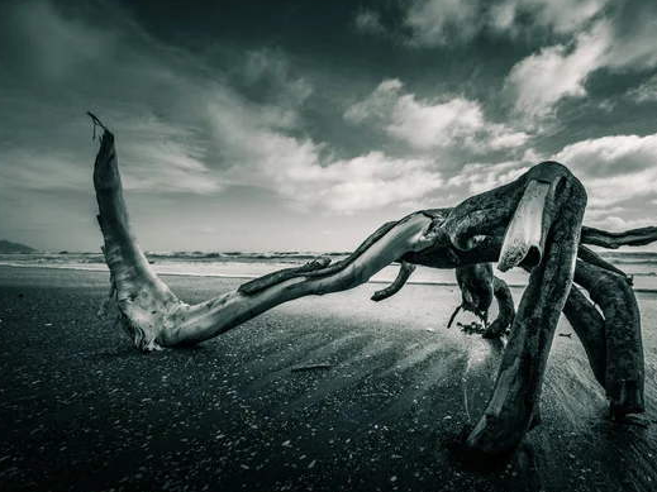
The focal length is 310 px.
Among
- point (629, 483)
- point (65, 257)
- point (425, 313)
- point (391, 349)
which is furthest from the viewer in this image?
point (65, 257)

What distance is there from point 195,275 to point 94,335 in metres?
11.2

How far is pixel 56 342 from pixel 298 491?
3.97 meters

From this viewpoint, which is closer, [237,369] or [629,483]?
[629,483]

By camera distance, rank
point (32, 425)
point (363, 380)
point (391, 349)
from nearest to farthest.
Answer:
point (32, 425), point (363, 380), point (391, 349)

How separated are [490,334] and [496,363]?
96 cm

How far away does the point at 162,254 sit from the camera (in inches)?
1509

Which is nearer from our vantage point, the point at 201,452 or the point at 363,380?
the point at 201,452

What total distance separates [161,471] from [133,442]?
380 millimetres

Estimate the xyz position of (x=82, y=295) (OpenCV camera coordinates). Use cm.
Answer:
(-606, 124, 809)

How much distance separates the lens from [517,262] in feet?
4.71

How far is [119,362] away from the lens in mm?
3265

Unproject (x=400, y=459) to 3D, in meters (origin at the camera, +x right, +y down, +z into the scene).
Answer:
(0.41, 1.20, 1.71)

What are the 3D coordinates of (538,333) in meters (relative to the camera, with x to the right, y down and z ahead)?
(1.09, 0.45, 1.53)

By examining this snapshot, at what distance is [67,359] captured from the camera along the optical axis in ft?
10.9

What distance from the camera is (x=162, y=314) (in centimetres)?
379

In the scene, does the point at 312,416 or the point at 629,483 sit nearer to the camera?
the point at 629,483

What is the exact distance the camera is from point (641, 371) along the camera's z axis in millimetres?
1872

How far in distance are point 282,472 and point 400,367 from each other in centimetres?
179

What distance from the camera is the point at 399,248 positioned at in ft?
9.13

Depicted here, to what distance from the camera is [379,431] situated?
199cm

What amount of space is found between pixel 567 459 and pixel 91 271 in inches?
764

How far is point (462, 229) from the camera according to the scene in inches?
89.9
